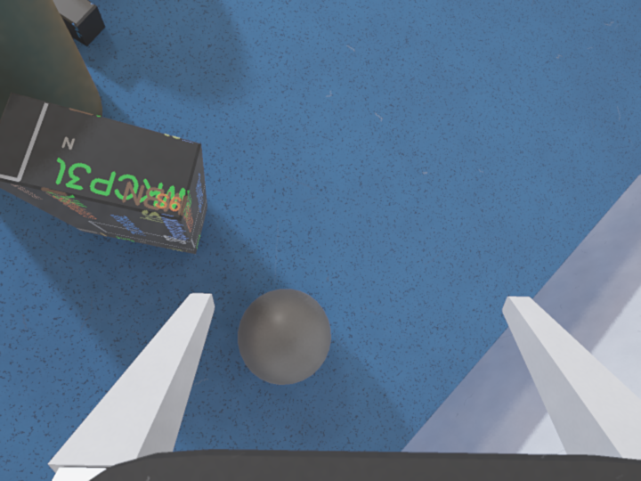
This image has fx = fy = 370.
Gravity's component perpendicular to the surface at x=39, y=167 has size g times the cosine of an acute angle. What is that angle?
approx. 0 degrees
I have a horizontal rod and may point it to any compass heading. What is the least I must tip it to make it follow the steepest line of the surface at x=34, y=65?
approx. 89 degrees
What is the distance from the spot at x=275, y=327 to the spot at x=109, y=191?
approx. 8.0 centimeters
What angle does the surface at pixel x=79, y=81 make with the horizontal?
approx. 88 degrees
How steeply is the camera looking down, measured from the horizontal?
approx. 72 degrees
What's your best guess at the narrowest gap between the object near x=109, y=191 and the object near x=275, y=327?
approx. 3.6 centimeters
